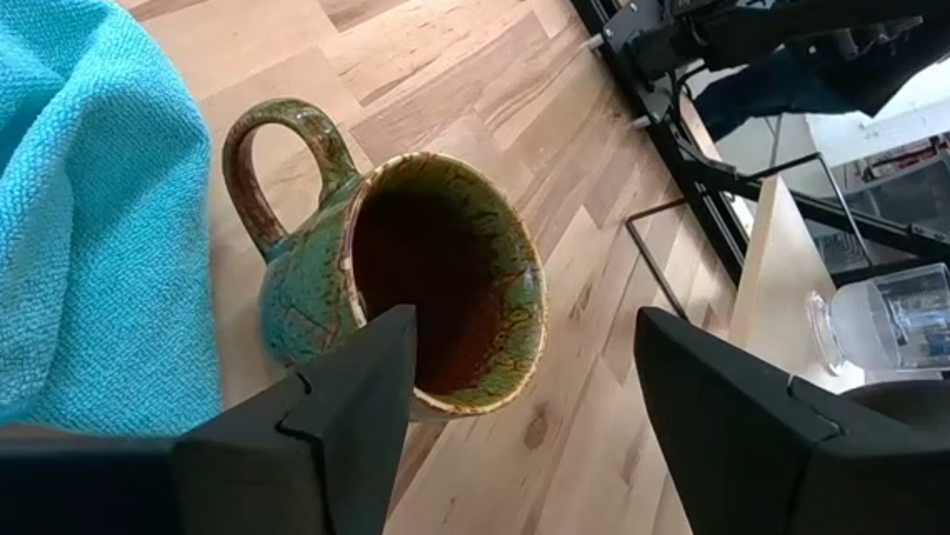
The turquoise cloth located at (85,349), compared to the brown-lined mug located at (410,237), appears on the left side in the image.
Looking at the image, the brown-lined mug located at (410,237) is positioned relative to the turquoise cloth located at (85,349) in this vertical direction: up.
